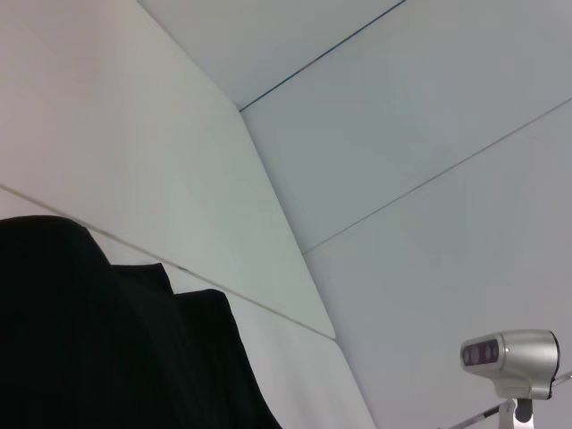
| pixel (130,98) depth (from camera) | 67 centimeters |
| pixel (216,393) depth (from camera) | 47 centimeters |
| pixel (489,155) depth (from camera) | 94 centimeters |
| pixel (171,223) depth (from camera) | 58 centimeters |
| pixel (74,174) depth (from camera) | 46 centimeters |
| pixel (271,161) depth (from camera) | 114 centimeters |
